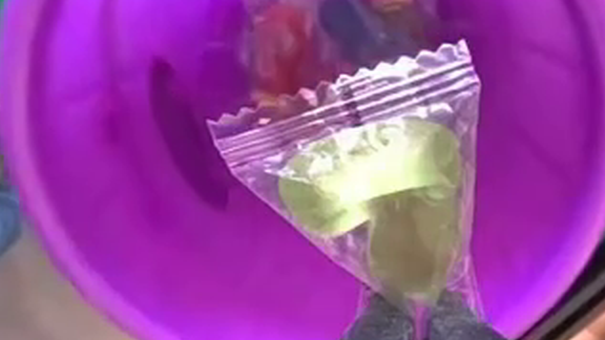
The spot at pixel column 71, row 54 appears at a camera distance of 0.185 m.
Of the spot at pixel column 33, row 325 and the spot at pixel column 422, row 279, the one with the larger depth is the spot at pixel column 33, row 325.
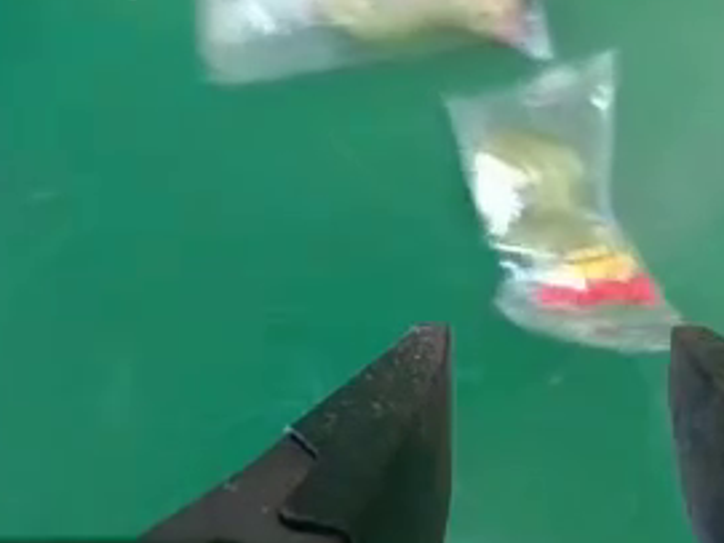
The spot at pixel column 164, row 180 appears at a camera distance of 0.207 m.
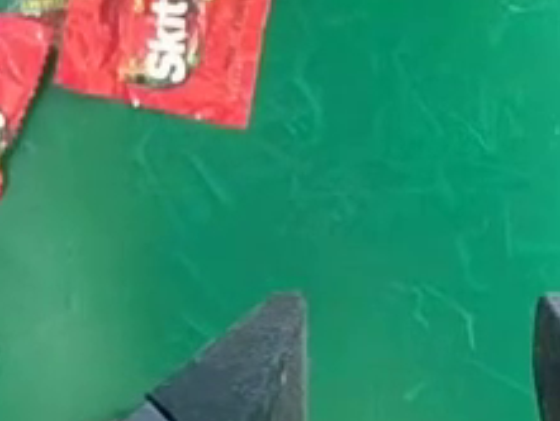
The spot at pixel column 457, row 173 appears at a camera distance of 0.330 m.
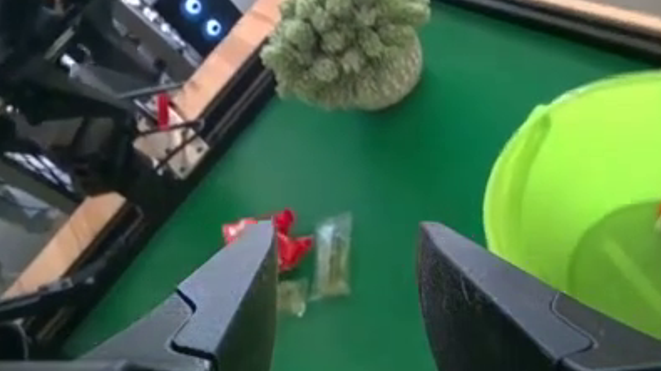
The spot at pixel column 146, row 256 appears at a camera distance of 0.639 m.
